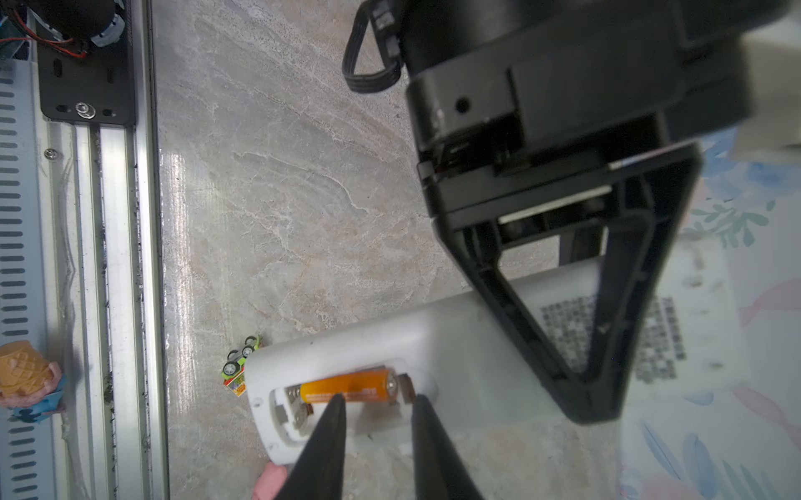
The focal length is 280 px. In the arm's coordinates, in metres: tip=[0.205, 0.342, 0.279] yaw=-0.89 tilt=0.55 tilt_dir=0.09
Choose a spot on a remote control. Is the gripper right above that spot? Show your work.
Remote control: at (459, 346)
Going straight down, the gripper lands at: (376, 410)
Gap right in the picture ≈ 0.031 m
Gap up in the picture ≈ 0.017 m
Picture right, in the arm's axes = (cos(yaw), sin(yaw)) = (cos(-0.89), sin(-0.89)) = (0.629, -0.777)
Picture up, in the arm's axes = (-sin(yaw), cos(yaw)) = (0.777, 0.629)
Move = gap right × picture right + gap up × picture up = 0.031 × (0.629, -0.777) + 0.017 × (0.777, 0.629) = (0.033, -0.013) m
New position = tip + move = (0.205, 0.342) + (0.033, -0.013) = (0.238, 0.329) m
Length of the move = √(0.033² + (-0.013)²) = 0.035 m
Lined up (within 0.02 m)? 0.035 ≥ 0.02, so no
